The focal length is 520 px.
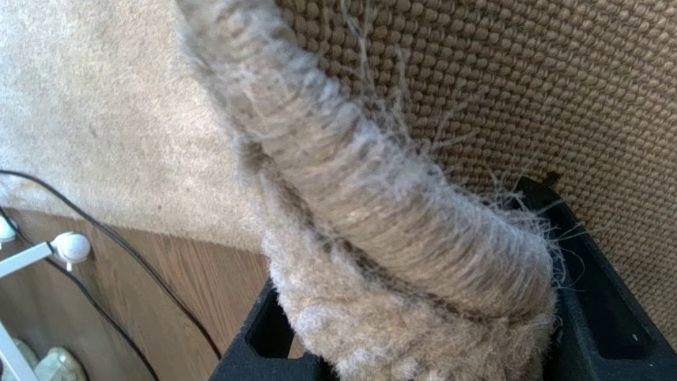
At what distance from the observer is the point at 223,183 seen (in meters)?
0.581

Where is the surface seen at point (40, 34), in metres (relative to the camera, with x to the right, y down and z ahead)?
(-0.347, -0.182, 0.652)

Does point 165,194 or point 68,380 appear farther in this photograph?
point 68,380

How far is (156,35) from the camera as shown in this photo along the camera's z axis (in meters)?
0.527

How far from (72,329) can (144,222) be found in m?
0.459

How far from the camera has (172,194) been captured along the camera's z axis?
2.107ft

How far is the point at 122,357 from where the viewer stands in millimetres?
943

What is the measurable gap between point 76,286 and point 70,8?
52.0 cm

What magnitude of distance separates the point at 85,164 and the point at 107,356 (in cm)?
42.7

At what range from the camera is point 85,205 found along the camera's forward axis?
0.778m

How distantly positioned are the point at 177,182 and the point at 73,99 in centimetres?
17.7

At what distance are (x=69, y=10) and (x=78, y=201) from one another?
11.54 inches

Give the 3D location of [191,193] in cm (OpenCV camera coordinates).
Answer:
(-17.0, 0.5, 62.3)

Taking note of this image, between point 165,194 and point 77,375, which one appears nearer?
point 165,194

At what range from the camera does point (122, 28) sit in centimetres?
55.5

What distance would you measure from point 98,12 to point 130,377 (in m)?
0.678

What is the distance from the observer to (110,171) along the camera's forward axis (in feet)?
2.328

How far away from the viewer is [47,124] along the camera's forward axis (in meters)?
0.746

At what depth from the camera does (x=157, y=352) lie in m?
0.858

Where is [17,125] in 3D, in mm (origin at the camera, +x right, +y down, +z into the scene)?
(-469, -94, 809)
